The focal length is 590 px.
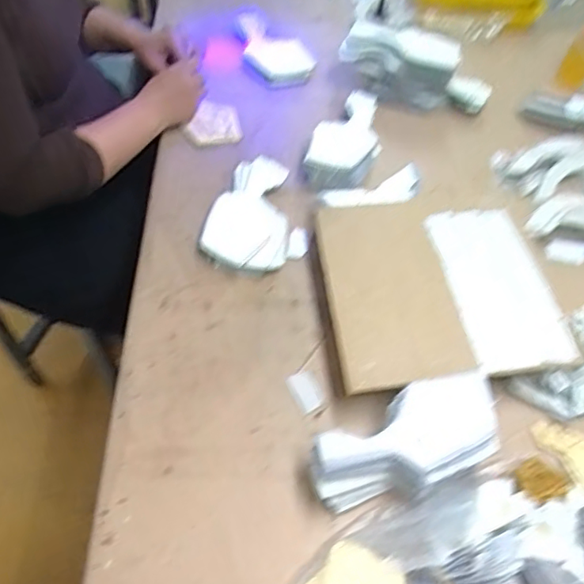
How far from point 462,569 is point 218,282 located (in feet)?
1.429

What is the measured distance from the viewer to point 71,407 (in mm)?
1372

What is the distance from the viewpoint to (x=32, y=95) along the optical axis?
824 mm

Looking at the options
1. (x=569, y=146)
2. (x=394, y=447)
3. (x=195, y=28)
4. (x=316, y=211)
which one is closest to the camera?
(x=394, y=447)

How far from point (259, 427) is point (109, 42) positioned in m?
0.728

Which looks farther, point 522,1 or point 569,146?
point 522,1

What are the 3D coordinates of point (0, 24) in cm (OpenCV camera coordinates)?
(-36.8, -33.7, 75.0)

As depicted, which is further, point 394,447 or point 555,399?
point 555,399

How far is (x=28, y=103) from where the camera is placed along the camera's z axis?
833 millimetres

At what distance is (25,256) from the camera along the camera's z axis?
34.80 inches

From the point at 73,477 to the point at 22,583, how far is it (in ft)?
0.731

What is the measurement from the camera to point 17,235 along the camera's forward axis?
846 millimetres

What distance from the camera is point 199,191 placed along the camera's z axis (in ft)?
2.725

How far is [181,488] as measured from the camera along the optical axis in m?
0.632

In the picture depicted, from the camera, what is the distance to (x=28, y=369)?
1.404 meters

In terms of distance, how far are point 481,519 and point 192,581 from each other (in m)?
0.296

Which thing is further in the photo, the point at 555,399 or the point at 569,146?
the point at 569,146

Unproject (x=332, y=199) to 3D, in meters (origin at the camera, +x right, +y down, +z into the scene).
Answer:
(0.057, -0.129, 0.817)

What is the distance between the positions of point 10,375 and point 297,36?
3.332ft

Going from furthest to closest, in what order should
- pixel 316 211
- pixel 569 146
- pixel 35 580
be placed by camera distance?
pixel 35 580, pixel 569 146, pixel 316 211

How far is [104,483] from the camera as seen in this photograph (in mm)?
631

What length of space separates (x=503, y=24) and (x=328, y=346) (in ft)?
2.282

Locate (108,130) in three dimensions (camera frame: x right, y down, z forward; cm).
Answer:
(-25.9, -22.8, 83.6)
